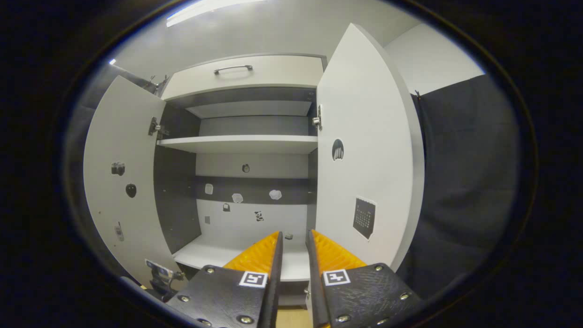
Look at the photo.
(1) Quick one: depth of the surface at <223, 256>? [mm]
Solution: 412 mm.
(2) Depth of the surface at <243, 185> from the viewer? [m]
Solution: 0.591 m.
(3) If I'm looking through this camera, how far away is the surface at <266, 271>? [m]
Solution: 0.071 m.
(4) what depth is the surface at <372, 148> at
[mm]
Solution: 128 mm.
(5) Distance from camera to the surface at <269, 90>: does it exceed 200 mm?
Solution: Yes.
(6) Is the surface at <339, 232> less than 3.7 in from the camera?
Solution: No.
